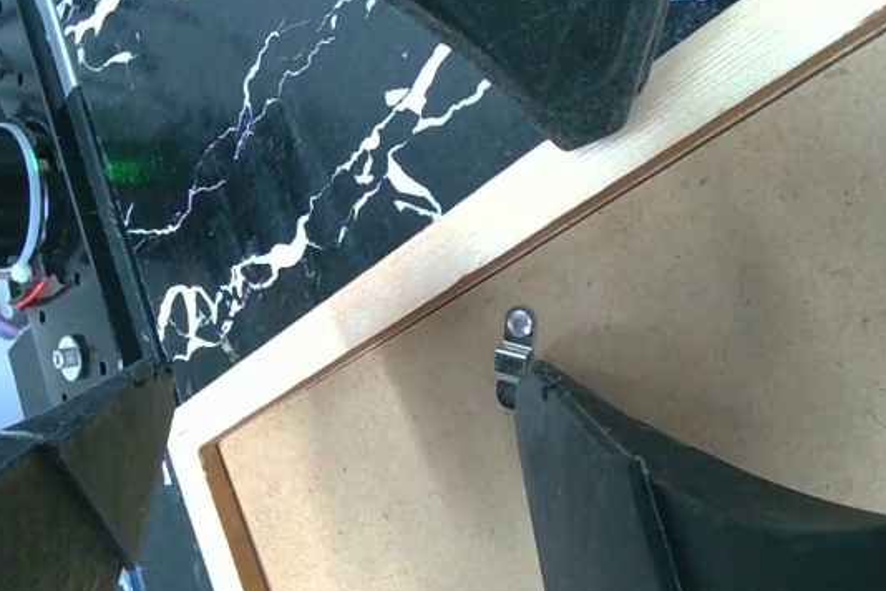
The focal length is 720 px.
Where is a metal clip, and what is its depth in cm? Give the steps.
Position in the image: (518, 327)
Edges: (499, 401), (527, 307)
Size in pixels = √((527 − 499)² + (401 − 307)²) = 98 px
True size ≈ 2.2 cm
Distance from the camera = focal length × true size / size in pixels = 720 × 2.2 / 98 = 16.2 cm
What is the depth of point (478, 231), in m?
0.149
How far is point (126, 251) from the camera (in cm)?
28.8
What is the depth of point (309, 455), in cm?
20.1
